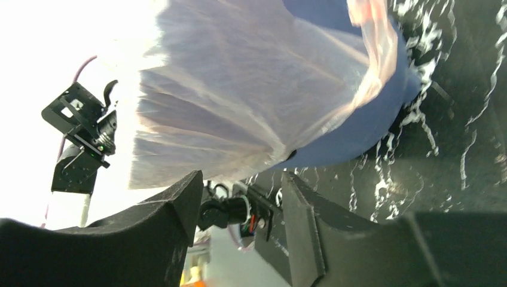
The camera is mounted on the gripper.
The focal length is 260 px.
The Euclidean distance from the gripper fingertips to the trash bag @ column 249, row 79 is 57 millimetres.
